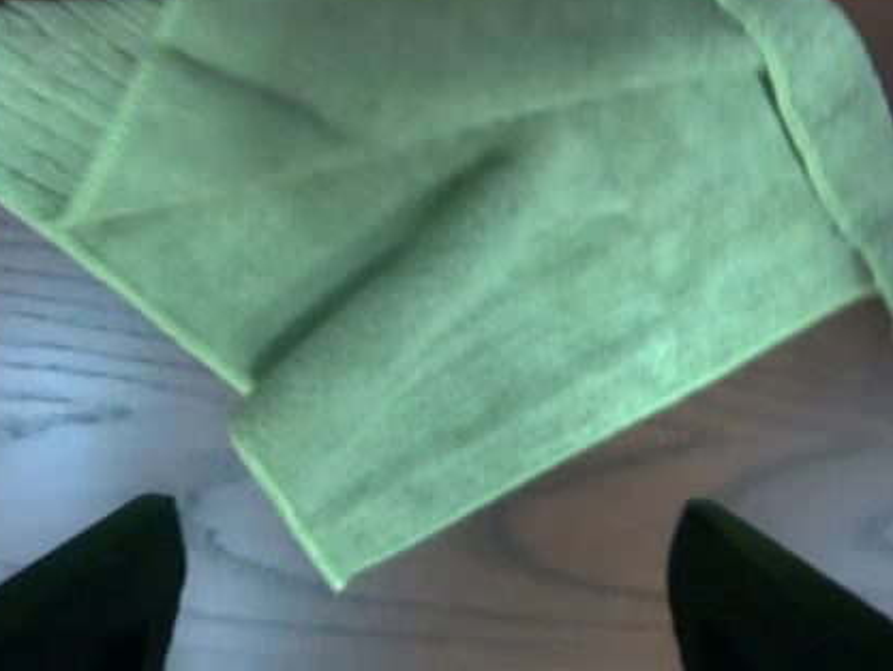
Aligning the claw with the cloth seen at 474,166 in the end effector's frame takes 0.7 inches to the right and 0.3 inches up.
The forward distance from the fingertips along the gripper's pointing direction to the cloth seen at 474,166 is 6.0 inches.
